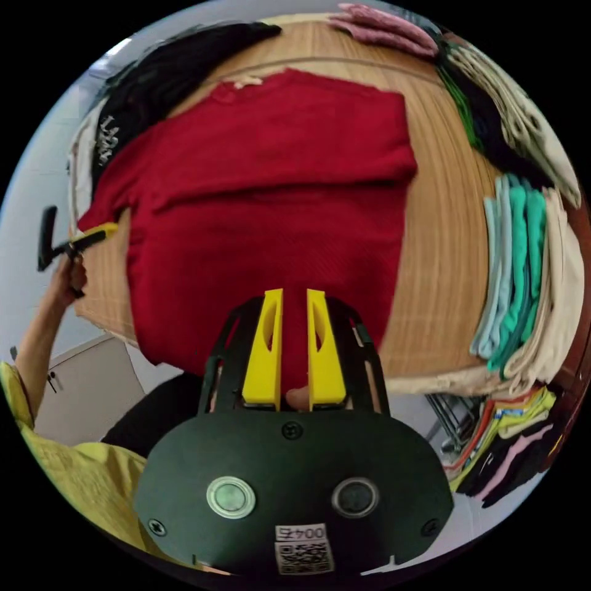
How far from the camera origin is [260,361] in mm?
73

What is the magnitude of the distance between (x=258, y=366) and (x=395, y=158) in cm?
24.4

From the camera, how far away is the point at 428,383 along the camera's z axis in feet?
0.72

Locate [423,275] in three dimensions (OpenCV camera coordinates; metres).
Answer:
(0.169, -0.033, 0.191)

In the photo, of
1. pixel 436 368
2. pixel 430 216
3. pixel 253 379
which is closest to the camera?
pixel 253 379

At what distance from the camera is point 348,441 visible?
0.134ft

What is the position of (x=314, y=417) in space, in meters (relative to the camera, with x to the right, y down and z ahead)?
(0.006, 0.038, 0.048)

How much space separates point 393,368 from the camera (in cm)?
22.4

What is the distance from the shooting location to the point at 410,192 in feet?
0.56

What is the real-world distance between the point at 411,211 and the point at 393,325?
15.6cm

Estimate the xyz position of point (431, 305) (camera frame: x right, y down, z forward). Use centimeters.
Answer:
(18.9, 0.7, 19.6)

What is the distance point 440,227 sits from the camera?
0.17m

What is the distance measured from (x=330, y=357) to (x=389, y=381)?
0.745 feet

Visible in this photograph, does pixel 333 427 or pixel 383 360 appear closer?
pixel 333 427

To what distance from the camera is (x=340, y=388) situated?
0.208 feet

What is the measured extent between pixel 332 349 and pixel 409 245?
0.19 meters

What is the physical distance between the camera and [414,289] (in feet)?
0.65

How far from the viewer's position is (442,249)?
0.581 feet

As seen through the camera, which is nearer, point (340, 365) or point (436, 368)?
point (340, 365)

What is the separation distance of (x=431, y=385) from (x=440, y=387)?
2.7cm

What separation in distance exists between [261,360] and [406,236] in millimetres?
223

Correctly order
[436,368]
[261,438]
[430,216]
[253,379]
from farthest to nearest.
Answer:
1. [436,368]
2. [430,216]
3. [253,379]
4. [261,438]
